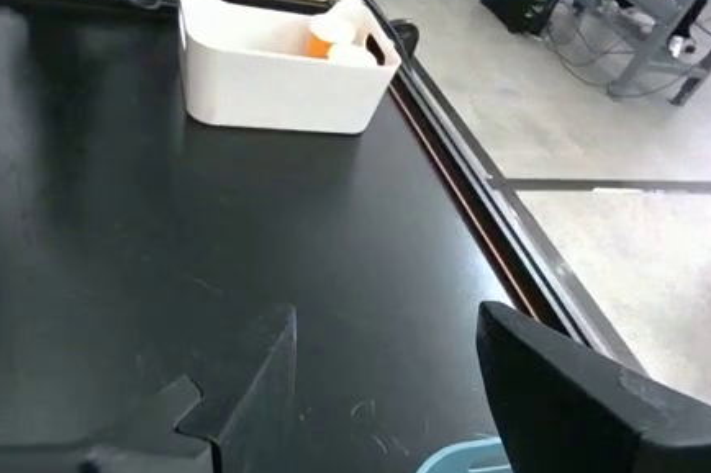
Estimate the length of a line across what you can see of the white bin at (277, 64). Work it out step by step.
Real size: about 18.2 cm
Opposite edges: (182, 44), (388, 84)
Apparent size = sqrt((388 - 182)^2 + (84 - 44)^2) = 210 px
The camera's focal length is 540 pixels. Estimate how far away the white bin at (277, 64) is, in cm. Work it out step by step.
Depth = focal length * real size / apparent size = 540 * 18.2 / 210 = 46.8 cm
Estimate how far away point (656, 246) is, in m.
2.14
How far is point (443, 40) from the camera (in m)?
3.01
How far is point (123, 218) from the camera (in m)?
0.38
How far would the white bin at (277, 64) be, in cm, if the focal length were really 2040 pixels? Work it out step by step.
Depth = focal length * real size / apparent size = 2040 * 18.2 / 210 = 176.8 cm
